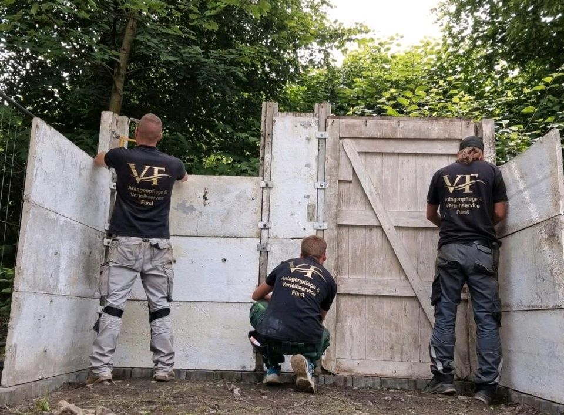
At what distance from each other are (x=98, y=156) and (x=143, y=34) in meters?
3.47

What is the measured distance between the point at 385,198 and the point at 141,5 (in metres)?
3.48

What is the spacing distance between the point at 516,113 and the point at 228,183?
529 cm

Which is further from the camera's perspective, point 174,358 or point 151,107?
point 151,107

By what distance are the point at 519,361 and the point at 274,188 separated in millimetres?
2395

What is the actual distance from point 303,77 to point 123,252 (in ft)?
21.6

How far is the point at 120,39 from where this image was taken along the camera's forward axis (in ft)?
24.8

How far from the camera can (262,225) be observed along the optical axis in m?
4.48

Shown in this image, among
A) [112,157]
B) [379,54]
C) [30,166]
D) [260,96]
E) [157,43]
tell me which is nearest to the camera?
[30,166]

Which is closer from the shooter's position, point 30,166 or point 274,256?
point 30,166

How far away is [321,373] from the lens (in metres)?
4.25

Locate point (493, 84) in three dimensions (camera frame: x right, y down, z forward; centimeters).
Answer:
(406, -235, 966)

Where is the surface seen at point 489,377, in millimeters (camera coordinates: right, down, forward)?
(1507, 1236, 3666)

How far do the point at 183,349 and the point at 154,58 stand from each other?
4.87m

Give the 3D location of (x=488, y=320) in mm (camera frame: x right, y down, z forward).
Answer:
(1541, 846, 3758)

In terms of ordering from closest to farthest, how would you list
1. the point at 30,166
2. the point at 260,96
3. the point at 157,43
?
the point at 30,166
the point at 157,43
the point at 260,96

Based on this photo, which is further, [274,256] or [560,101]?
[560,101]

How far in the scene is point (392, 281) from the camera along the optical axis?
440 cm

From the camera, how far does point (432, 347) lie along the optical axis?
3.87 m

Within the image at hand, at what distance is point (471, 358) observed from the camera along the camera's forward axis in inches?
166

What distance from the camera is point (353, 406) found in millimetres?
3420

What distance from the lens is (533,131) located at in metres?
6.94

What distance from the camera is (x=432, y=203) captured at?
4203 mm
